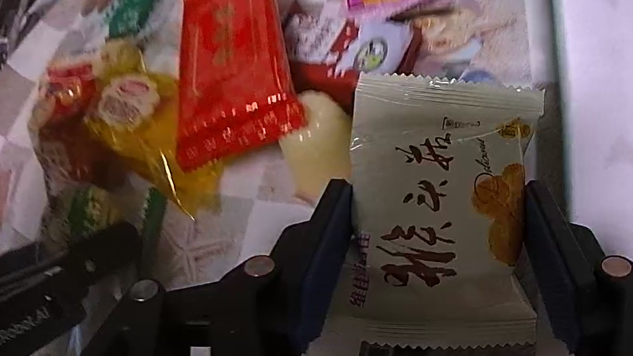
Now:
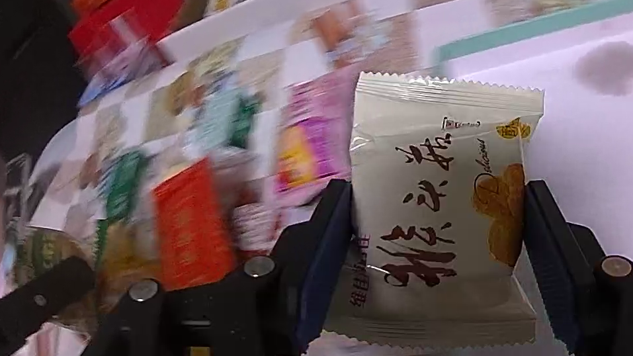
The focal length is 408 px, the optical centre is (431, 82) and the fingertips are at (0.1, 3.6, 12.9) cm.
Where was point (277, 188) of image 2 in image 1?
[348, 2]
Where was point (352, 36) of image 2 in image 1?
out of view
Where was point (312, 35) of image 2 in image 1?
out of view
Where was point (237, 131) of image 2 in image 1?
out of view
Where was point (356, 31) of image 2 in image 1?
out of view
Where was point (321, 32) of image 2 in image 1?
out of view
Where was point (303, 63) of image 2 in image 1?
out of view
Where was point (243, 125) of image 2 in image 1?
out of view
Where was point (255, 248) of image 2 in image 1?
[312, 60]
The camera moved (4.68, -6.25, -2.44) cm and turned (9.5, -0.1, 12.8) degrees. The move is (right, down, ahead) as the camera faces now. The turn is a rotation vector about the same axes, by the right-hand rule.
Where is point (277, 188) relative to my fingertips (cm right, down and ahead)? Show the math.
Match in image 1: (348, 2)
Lens distortion: too large to triangulate
Estimated depth ~ 23.8 cm
Right of the camera ~ -9.7 cm
Down from the camera ~ 6.7 cm
Offset = (right, down, depth) - fingertips = (-9.7, 6.7, 23.8) - (0.1, 3.6, 12.9) = (-9.8, 3.1, 10.9) cm
Would the fingertips close on that exact spot? no
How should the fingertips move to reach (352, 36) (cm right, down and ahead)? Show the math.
Match in image 1: out of view, so can't triangulate
Estimated depth ~ 34.4 cm
Right of the camera ~ -6.8 cm
Down from the camera ~ -4.0 cm
Offset = (right, down, depth) - fingertips = (-6.8, -4.0, 34.4) - (0.1, 3.6, 12.9) = (-6.9, -7.6, 21.5) cm
Would the fingertips close on that exact spot? no
